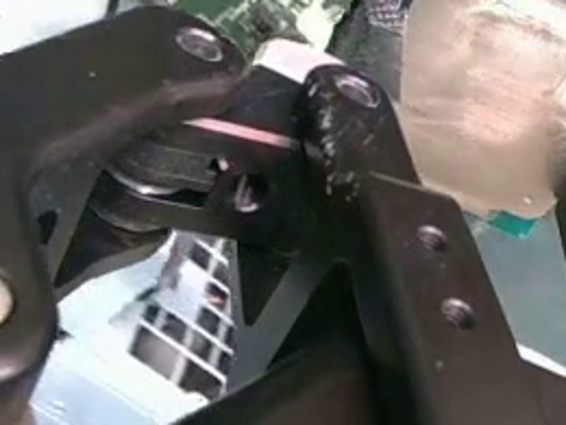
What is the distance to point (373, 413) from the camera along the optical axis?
0.074 m

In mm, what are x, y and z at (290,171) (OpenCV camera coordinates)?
(1, -5, 111)

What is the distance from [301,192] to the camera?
0.361ft

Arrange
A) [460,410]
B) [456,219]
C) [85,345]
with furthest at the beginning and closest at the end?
[85,345], [456,219], [460,410]

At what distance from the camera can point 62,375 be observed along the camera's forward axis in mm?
314

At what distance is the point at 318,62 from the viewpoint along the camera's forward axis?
124 mm

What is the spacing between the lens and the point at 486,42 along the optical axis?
134mm

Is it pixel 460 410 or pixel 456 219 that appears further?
pixel 456 219

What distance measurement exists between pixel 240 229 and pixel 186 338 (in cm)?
23.2

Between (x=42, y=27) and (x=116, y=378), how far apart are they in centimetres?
13.2

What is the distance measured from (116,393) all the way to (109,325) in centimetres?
2.4

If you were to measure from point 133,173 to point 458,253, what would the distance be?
0.040 meters

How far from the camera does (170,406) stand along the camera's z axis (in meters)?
0.321

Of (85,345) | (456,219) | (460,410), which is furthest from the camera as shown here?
(85,345)

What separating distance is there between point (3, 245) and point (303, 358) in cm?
2.7

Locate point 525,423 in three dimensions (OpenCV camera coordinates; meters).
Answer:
(0.020, 0.017, 0.070)

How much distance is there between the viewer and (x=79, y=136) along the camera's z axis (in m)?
0.086

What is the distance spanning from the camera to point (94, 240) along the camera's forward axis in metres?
0.104

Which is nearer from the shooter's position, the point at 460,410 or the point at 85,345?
the point at 460,410

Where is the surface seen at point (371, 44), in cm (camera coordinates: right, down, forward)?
(1.3, -2.6, 13.1)

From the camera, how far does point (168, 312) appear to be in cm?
33.7
